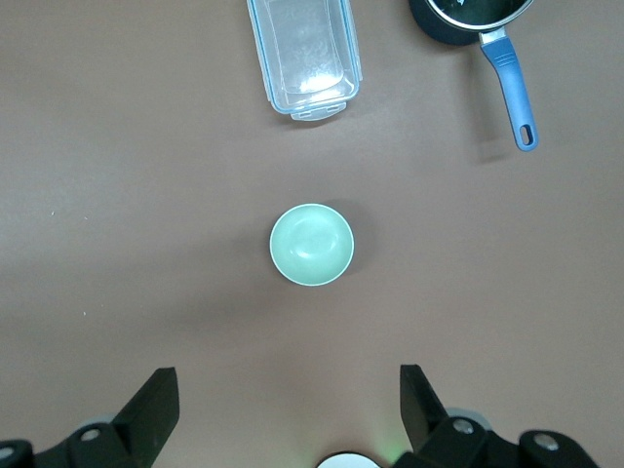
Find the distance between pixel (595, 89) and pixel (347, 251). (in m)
0.463
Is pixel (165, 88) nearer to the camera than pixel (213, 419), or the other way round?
pixel (165, 88)
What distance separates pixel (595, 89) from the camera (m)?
0.585
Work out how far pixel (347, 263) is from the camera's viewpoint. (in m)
0.616
